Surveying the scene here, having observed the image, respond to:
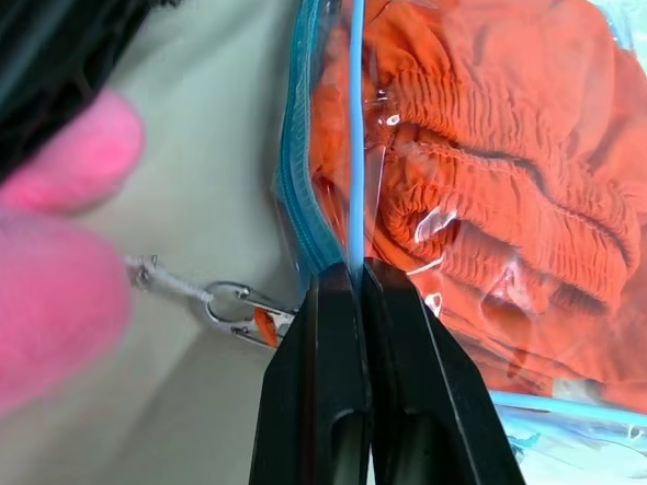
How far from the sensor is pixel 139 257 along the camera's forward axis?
0.368 feet

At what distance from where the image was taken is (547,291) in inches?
4.86

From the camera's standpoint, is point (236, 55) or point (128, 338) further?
point (236, 55)

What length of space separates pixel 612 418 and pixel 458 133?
9.1cm

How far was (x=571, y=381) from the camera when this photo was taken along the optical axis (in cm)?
12.4

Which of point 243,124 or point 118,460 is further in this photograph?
point 243,124

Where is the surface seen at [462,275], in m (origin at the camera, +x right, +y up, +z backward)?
(0.036, -0.009, -0.114)

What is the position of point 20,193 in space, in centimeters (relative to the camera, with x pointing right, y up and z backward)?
(-6.8, 1.1, -9.6)

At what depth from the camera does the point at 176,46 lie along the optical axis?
14.5cm

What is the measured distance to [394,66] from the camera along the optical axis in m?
0.121

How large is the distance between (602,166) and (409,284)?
105 millimetres

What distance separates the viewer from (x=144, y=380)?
10.4 cm

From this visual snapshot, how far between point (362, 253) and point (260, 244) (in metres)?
0.046

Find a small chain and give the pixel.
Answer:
(230, 301)

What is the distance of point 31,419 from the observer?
0.299 feet

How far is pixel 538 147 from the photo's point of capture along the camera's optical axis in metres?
0.130

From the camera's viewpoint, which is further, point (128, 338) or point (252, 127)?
point (252, 127)

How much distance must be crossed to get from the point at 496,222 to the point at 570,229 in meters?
0.030
